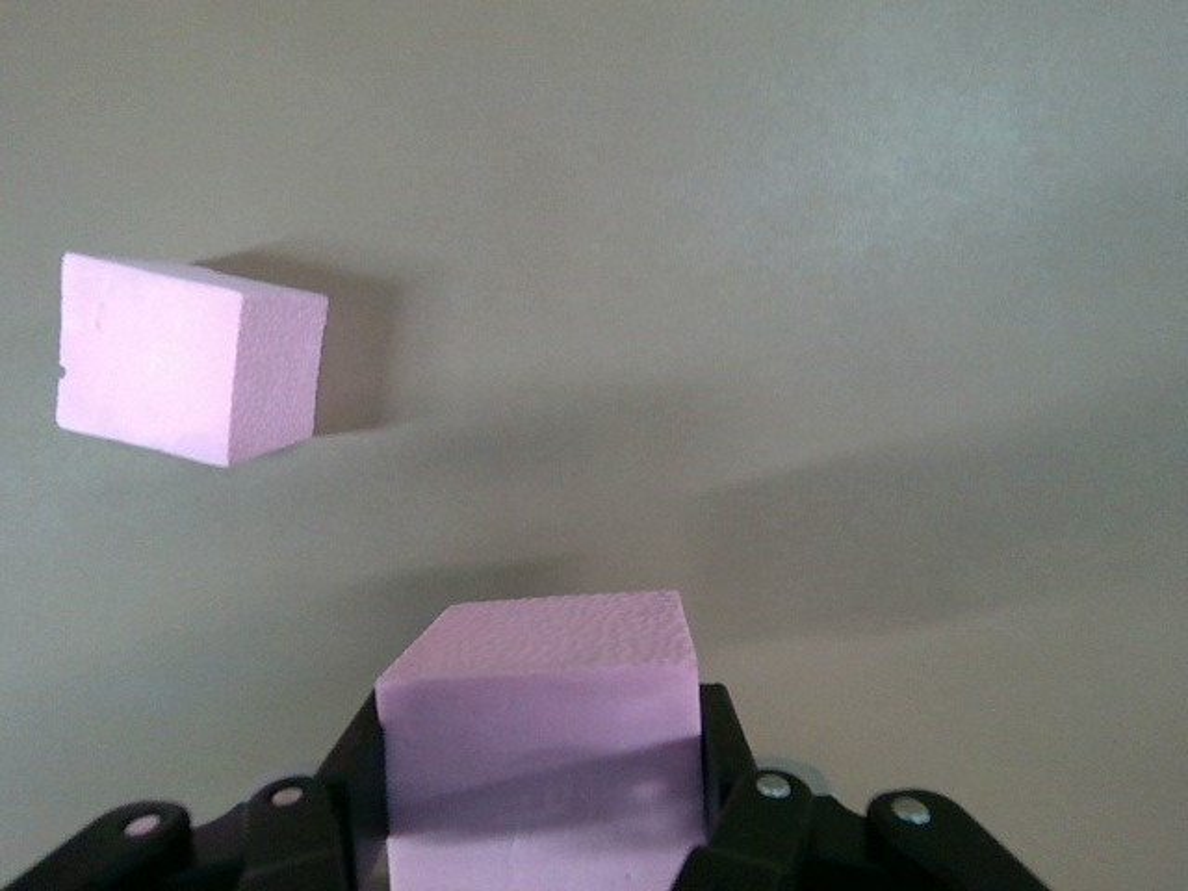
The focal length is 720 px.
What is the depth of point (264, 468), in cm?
30.5
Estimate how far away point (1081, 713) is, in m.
0.289
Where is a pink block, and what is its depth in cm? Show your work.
Location: (542, 719)
Edge pixels: (387, 751), (698, 739)
Apparent size = √((698 − 387)² + (751 − 739)²) = 311 px
Actual size ≈ 5.9 cm
Depth = focal length × actual size / apparent size = 720 × 5.9 / 311 = 13.7 cm
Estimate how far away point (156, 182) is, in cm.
28.7
